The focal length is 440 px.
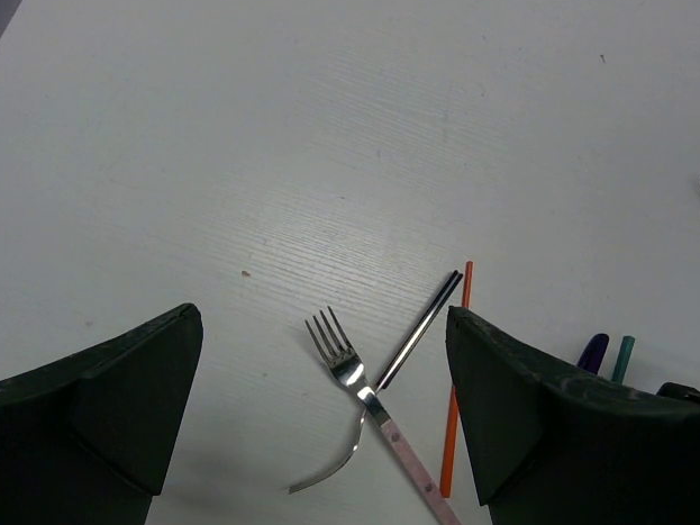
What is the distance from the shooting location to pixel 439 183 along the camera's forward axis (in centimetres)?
38.7

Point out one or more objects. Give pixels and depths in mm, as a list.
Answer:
- silver fork (337, 350): 346 mm

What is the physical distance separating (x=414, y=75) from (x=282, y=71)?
0.12m

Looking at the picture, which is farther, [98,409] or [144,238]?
[144,238]

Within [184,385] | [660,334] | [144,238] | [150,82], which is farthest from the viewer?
[660,334]

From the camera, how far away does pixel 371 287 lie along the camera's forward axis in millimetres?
360

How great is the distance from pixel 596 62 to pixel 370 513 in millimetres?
463

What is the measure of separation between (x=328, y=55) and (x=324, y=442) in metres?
0.33

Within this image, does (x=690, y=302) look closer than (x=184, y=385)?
No

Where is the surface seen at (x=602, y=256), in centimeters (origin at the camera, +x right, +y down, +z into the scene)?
(22.8, -0.5, 40.1)

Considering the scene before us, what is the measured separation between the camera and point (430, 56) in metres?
0.41

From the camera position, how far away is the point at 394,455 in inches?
13.32

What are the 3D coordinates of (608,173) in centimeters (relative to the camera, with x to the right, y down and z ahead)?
(24.3, -8.4, 41.9)

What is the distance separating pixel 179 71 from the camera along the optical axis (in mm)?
366

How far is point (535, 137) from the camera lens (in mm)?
413

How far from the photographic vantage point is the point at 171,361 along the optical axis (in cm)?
12.2

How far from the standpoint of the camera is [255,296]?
1.125ft

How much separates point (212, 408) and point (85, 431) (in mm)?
258
